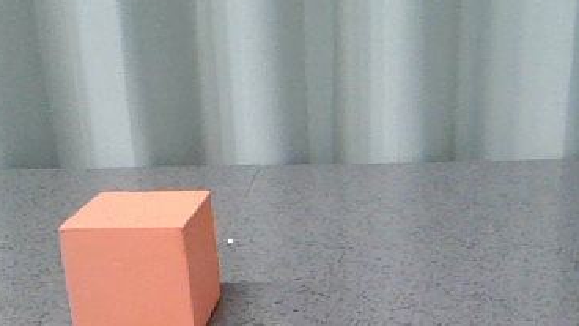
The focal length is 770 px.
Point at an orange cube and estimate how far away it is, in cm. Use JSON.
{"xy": [137, 266], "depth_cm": 37.0}
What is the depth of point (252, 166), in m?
0.709
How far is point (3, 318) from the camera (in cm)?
41.7
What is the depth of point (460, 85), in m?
0.705
